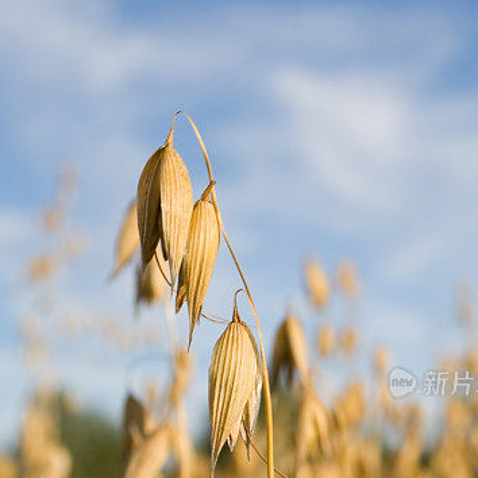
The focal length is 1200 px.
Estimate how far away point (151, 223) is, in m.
0.184
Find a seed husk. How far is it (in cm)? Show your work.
Pixel: (232, 386)
Edges: (214, 475), (236, 307)
Span in the image = √((236 − 214)² + (475 − 307)²) = 169 px
Physical span ≈ 2.5 cm
Depth = focal length × physical span / span in the image = 1200 × 2.5 / 169 = 17.8 cm
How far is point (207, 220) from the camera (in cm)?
18.3
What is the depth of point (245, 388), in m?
0.178
